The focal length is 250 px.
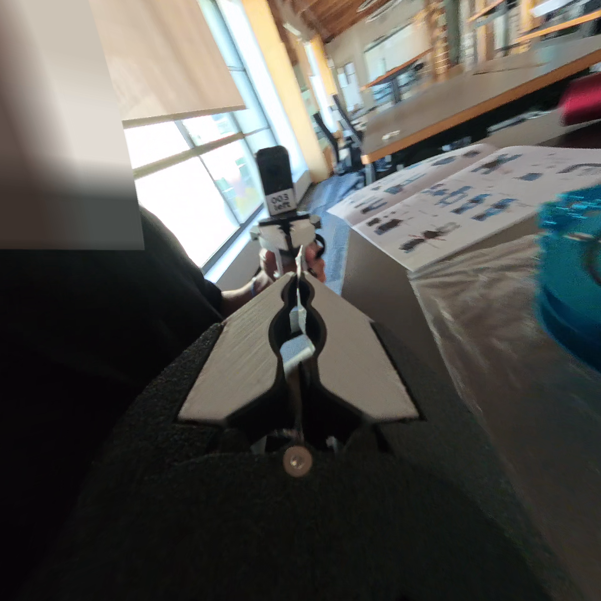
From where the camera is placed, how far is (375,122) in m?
1.59

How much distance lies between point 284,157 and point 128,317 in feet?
0.84

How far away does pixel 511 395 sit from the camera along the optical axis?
161 mm

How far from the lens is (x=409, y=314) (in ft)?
0.82

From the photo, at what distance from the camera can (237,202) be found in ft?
10.02

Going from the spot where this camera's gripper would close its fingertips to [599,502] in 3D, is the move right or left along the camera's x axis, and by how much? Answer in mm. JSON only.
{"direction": "right", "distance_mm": 137}

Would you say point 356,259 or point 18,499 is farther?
point 356,259

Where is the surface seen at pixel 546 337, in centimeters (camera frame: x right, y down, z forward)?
(17.4, 2.6, 17.8)

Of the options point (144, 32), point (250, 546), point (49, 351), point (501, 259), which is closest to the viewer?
point (250, 546)

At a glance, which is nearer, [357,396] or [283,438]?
[357,396]

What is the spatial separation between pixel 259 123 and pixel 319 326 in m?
4.96

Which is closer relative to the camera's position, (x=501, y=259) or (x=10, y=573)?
(x=10, y=573)

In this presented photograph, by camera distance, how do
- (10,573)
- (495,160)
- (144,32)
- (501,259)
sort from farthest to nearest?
(144,32)
(495,160)
(501,259)
(10,573)

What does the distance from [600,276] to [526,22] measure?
453.0 cm

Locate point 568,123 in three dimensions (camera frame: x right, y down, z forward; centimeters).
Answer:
(41.7, -27.5, 39.2)

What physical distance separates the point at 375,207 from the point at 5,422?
0.53 meters

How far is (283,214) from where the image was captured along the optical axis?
355mm

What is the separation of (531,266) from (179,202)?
247.5cm

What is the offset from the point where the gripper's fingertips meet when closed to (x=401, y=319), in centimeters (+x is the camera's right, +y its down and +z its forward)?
(10.1, 3.4, 9.8)

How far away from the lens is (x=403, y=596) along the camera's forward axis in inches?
1.44

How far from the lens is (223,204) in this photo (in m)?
2.76

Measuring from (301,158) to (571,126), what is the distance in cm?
482.0

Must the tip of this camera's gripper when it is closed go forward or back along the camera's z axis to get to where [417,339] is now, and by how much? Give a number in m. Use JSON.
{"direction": "forward", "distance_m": 0.072}

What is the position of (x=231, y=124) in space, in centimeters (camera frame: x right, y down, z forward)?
(-89.0, -227.3, 325.0)

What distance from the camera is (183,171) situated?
231.1 centimetres

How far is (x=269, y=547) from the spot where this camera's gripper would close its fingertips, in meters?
0.12

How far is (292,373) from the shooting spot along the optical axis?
0.794ft
